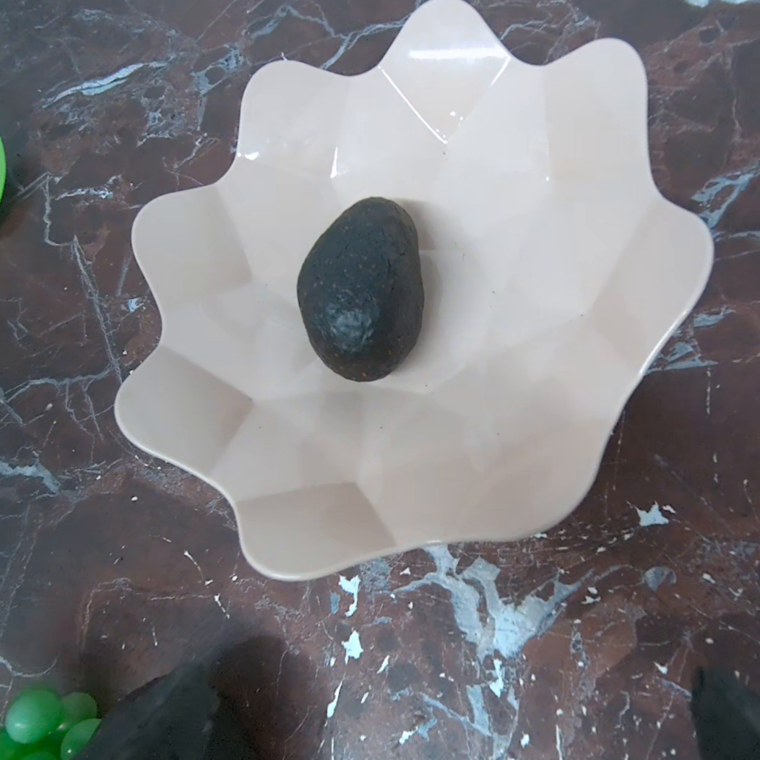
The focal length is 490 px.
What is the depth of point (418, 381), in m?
0.249
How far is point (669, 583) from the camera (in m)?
0.200
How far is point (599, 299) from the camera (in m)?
0.210
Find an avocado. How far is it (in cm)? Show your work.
Location: (362, 268)
Edge pixels: (351, 207), (370, 380)
Size in the image = √((370 - 351)² + (380 - 207)²) = 174 px
Real size ≈ 7.9 cm
Distance = focal length × real size / size in the image = 490 × 7.9 / 174 = 22.2 cm
